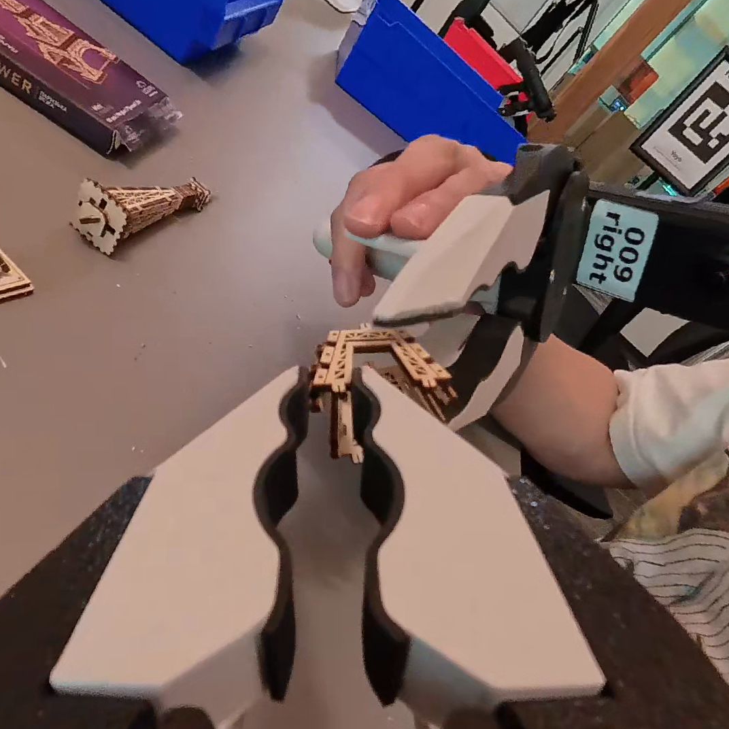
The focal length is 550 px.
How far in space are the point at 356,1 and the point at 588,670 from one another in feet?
4.871

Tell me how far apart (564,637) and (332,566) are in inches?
7.35

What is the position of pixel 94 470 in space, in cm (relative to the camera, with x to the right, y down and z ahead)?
(-10.3, 4.1, 19.9)

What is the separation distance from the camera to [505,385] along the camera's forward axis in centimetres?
23.7

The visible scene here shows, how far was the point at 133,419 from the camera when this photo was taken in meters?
0.226

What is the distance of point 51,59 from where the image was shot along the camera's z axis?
1.092 ft

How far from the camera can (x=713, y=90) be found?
67.42 inches

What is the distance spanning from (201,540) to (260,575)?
0.038ft

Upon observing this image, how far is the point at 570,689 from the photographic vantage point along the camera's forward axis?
0.061 m

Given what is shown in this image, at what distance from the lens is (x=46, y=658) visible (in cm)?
6.0

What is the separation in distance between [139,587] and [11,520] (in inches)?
5.21

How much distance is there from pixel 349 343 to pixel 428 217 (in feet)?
0.214

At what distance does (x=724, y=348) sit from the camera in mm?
3368

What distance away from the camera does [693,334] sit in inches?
53.00

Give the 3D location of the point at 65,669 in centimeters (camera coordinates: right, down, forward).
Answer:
(-3.6, 3.6, 5.9)

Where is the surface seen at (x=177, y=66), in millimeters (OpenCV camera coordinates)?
(-159, -245, 486)

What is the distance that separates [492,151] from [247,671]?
86.4cm

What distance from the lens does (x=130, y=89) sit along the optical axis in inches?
14.58
